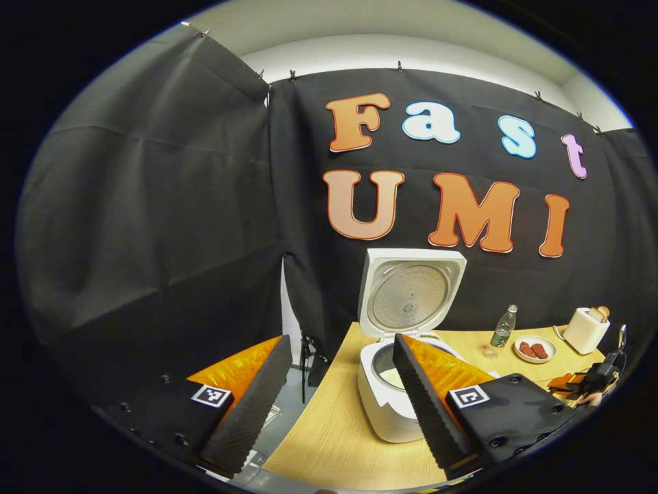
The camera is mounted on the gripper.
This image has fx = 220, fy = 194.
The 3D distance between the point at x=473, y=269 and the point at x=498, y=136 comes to 63.6 centimetres.
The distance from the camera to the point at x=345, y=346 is 66.3 centimetres.
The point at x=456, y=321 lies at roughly 76.0 centimetres from the camera.
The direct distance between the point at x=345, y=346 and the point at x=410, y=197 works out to 64.3 centimetres.
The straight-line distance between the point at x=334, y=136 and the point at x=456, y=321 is 102.8 centimetres.
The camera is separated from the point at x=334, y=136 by 81.3 centimetres.
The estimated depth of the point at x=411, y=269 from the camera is 41.8 centimetres.
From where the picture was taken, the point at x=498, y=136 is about 56.9 centimetres away.
